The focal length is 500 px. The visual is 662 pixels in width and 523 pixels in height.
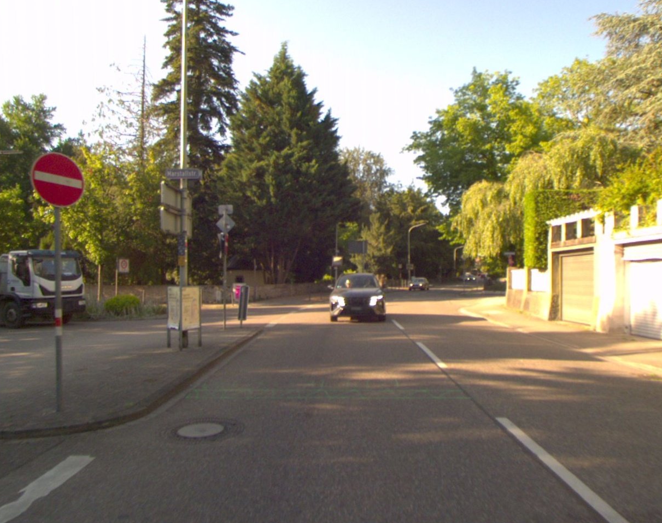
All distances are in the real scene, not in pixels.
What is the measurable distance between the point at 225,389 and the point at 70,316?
13984 millimetres

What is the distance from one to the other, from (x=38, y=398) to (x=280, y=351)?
5.01 m

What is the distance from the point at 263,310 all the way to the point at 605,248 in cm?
1641

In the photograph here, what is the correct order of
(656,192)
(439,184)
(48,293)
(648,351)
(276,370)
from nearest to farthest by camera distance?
(276,370) < (648,351) < (656,192) < (48,293) < (439,184)

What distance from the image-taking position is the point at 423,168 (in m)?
38.6

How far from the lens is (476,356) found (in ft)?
35.0

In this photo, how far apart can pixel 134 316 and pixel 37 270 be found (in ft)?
12.8

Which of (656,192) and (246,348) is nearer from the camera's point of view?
(246,348)

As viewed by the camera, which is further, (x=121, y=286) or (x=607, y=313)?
(x=121, y=286)

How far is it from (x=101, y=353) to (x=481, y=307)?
66.4 feet

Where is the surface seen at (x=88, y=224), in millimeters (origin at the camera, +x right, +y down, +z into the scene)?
(-15486, -2316, 32101)

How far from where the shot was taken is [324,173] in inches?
1336

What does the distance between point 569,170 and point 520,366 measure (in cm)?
1146

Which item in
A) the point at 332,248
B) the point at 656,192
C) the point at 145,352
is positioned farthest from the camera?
the point at 332,248

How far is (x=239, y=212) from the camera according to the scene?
110 feet

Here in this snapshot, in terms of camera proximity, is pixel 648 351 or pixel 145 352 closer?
pixel 145 352

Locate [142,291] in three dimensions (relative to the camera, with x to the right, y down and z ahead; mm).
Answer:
(-13020, 2072, 34538)

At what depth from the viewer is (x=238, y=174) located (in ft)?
116

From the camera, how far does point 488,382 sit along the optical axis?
7.95 meters

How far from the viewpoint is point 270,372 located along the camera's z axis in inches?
335

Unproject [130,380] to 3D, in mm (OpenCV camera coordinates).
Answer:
(-3136, 1859, 7746)

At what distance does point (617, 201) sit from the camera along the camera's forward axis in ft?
42.8

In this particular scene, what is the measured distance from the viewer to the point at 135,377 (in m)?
7.91
